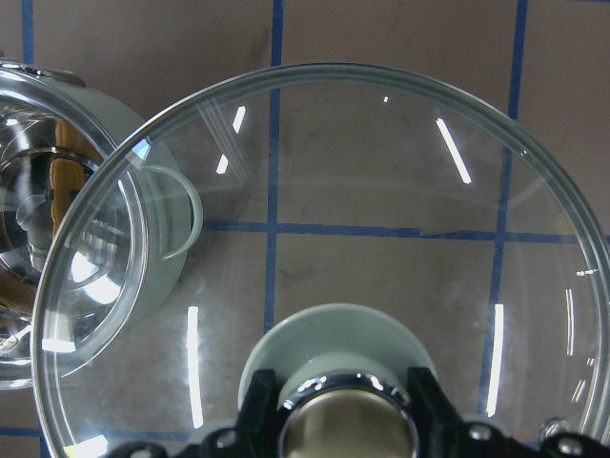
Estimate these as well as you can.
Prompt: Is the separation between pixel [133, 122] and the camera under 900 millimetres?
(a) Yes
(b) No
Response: a

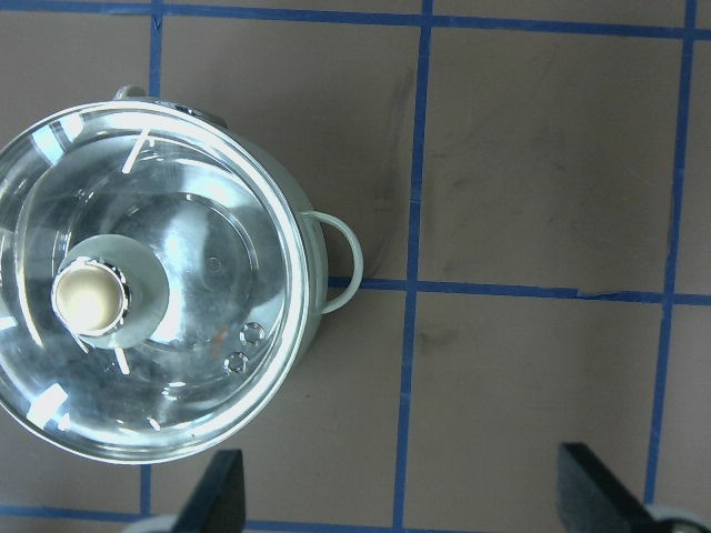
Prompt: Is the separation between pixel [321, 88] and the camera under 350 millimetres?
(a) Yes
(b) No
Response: b

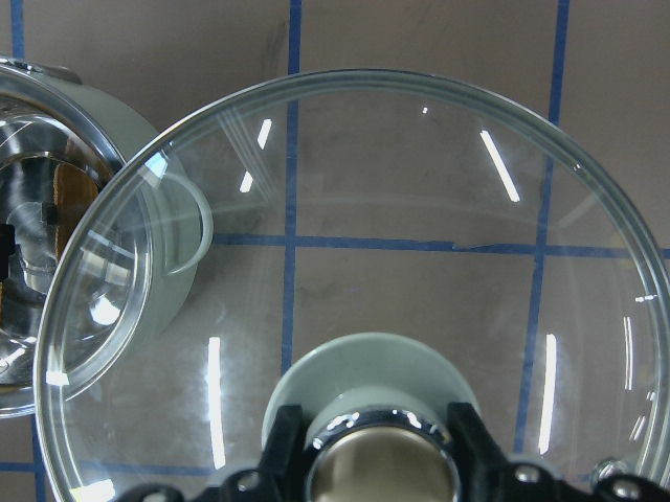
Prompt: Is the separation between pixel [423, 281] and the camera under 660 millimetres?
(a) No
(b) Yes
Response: b

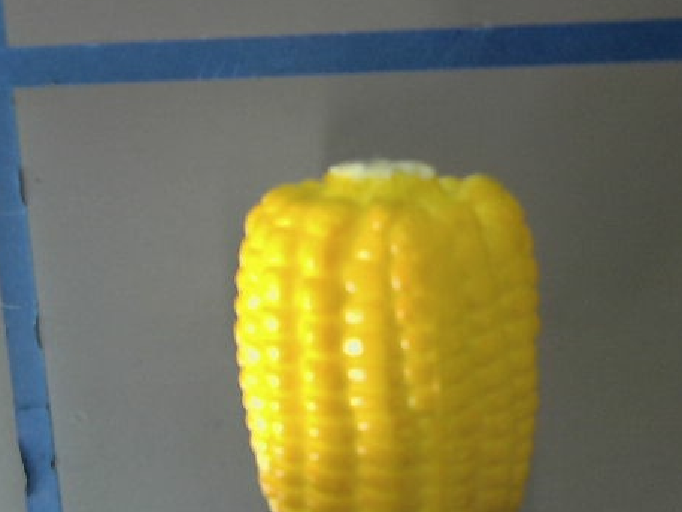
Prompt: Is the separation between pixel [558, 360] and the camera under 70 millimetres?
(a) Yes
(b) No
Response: b

